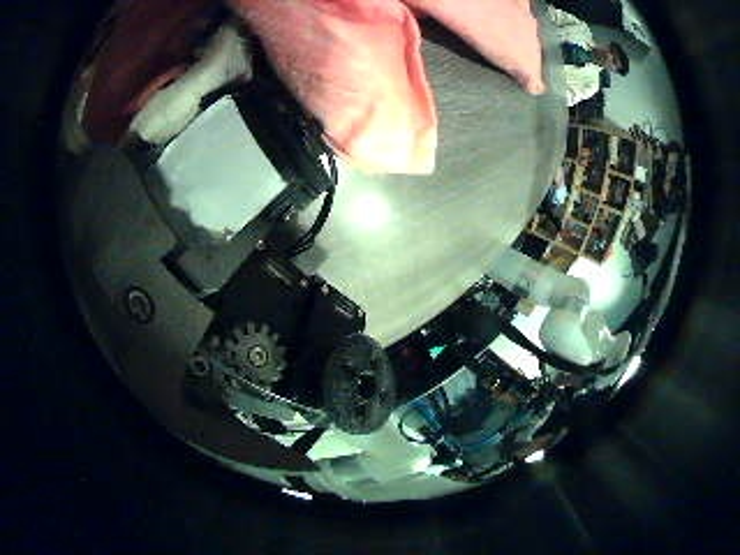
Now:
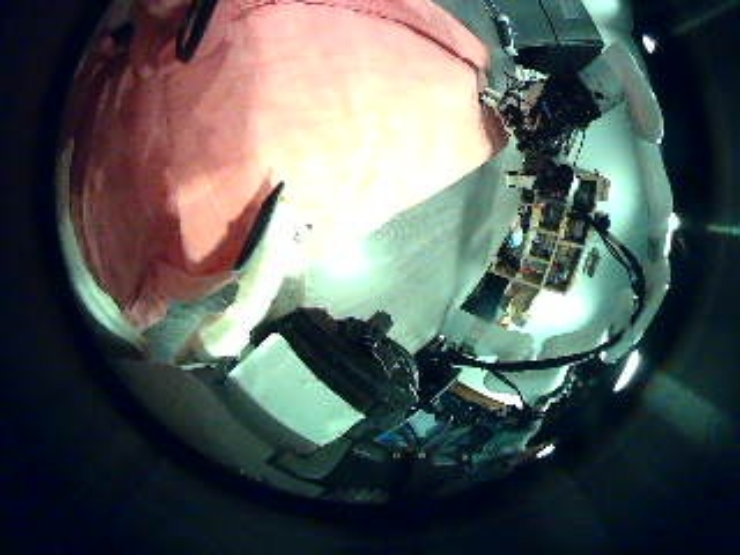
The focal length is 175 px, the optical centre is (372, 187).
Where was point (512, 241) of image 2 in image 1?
[555, 198]
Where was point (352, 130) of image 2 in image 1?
out of view
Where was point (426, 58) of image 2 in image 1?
out of view
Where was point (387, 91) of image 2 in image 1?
out of view
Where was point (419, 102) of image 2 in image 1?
out of view
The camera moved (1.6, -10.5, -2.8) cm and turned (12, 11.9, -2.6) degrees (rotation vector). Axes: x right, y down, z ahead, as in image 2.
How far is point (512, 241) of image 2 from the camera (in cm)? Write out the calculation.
Same point in image 1: (555, 198)
Lens distortion: too large to triangulate
Depth: about 132.0 cm
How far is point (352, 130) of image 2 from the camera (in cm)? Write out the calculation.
Same point in image 1: out of view, so can't triangulate
Depth: about 10.3 cm
